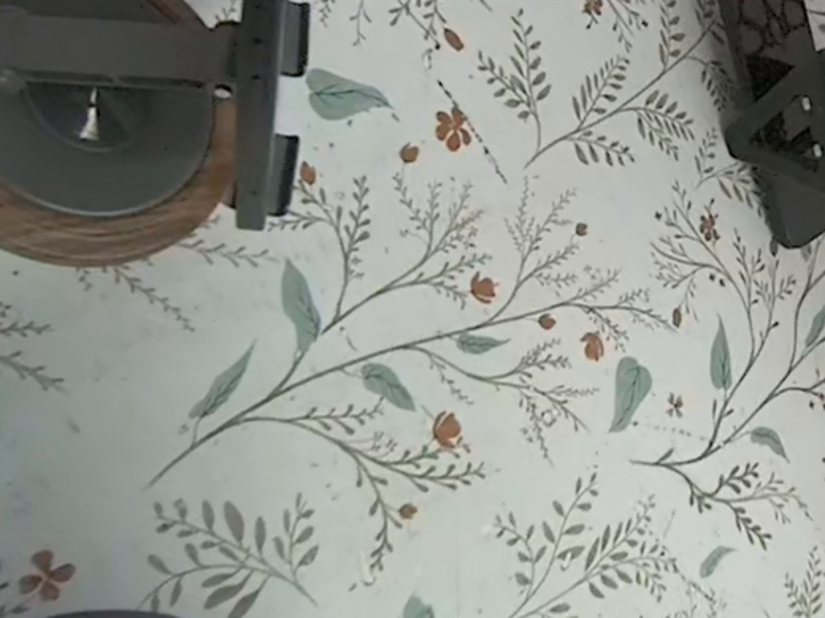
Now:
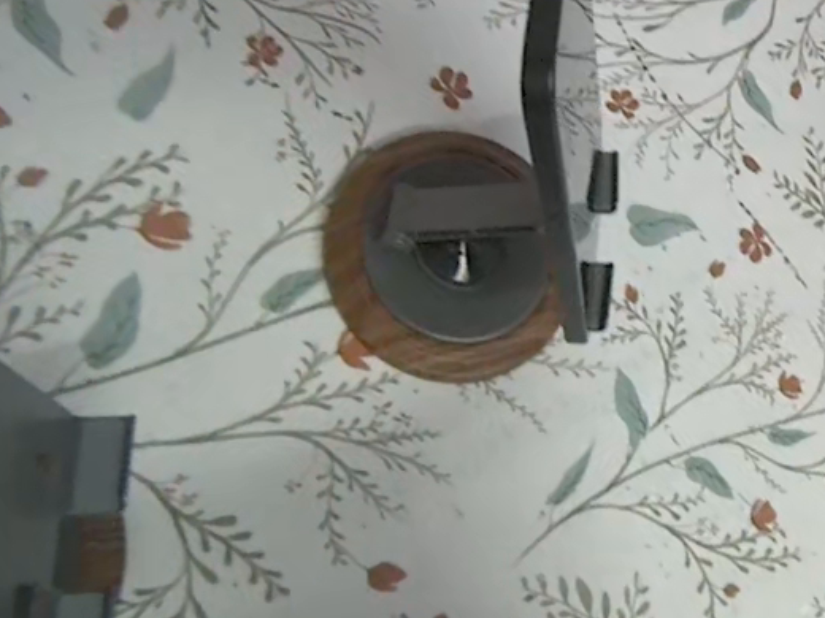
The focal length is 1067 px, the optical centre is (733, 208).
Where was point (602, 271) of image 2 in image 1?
[288, 146]
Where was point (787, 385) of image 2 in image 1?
[480, 288]
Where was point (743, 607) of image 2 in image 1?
[419, 529]
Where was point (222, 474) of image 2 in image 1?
out of view
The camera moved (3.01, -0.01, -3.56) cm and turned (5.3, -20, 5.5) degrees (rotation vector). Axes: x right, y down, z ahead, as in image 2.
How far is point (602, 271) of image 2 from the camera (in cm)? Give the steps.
Match in image 1: (288, 146)
Lens distortion: small
With the camera's turn undone = (288, 146) rotated by (-5.3, 20, -5.5) degrees = (685, 269)
Shift in x = 685 - 602 = 83 px
Pixels from centre = 685 - 733 = -48 px
Depth = (focal length × move right - pixels from centre × move ahead) / shift = (1067 × 3.01 - (-48) × (-3.56)) / 83 = (3211.67 - 170.88) / 83 = 3040.79 / 83 = 36.6 cm
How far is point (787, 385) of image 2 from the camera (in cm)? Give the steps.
Match in image 1: (480, 288)
Lens distortion: small, but non-square pixels can throw off triangulation
Depth ≈ 44.6 cm
